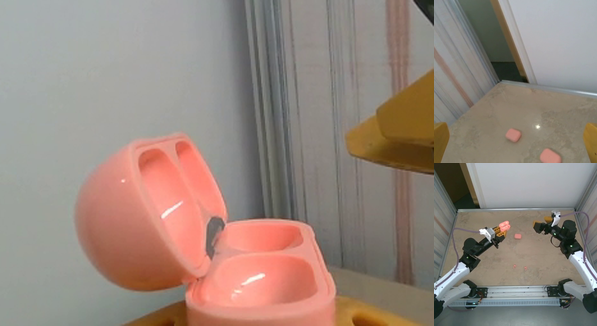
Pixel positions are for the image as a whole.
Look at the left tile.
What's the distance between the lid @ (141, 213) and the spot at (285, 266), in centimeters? 2.3cm
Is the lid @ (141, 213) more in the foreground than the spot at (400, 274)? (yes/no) Yes
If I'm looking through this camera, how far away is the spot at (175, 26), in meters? 0.826m
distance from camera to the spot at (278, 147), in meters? 0.941m
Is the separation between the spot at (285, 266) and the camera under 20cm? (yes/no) Yes
